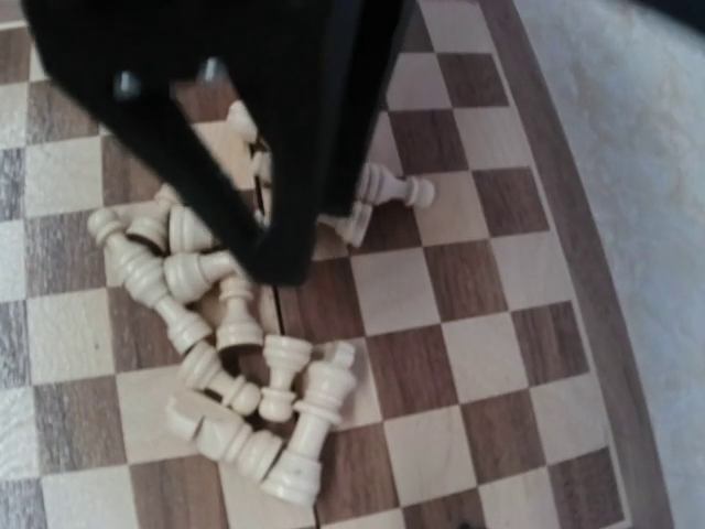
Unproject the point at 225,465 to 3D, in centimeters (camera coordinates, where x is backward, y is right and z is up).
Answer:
(-17.8, -4.0, -6.6)

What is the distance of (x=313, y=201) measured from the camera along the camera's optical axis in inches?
4.69

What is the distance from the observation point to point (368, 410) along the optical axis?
0.192 m

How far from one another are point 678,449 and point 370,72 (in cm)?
22.6

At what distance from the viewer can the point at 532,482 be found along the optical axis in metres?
0.196

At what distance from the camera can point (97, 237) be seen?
181 mm

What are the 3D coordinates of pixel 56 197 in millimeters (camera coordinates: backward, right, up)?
(-194, -108, 25)

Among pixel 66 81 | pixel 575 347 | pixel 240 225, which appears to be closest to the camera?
pixel 66 81

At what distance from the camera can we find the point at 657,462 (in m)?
0.208

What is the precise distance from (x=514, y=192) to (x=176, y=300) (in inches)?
5.67

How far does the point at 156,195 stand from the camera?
199mm

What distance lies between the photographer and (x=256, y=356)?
190 mm

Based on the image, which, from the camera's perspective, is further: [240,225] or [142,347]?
[142,347]

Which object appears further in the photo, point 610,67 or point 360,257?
point 610,67

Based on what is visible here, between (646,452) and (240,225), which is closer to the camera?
(240,225)

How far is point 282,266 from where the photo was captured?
137mm

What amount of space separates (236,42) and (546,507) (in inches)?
7.47

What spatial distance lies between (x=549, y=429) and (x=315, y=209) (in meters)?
0.138

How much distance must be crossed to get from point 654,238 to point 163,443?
253 mm

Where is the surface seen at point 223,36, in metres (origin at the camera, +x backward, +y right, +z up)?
(-0.087, -0.020, 0.037)

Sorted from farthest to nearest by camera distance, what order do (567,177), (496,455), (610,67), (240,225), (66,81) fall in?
(610,67) > (567,177) > (496,455) > (240,225) > (66,81)

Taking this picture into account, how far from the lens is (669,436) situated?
24.0cm
